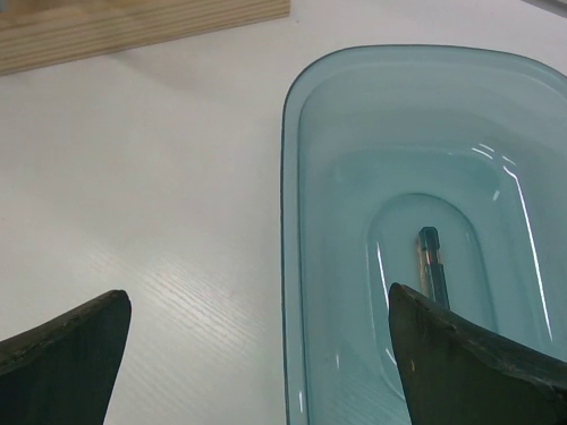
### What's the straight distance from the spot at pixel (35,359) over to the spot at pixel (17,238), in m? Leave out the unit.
0.354

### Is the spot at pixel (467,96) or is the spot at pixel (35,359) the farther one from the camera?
spot at pixel (467,96)

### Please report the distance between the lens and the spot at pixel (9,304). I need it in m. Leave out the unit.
0.363

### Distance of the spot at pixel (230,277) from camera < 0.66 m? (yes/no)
Yes.

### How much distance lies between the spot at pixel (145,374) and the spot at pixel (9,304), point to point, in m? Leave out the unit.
0.135

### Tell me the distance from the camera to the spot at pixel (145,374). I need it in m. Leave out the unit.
0.336

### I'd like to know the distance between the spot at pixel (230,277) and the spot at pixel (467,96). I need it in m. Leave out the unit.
0.249

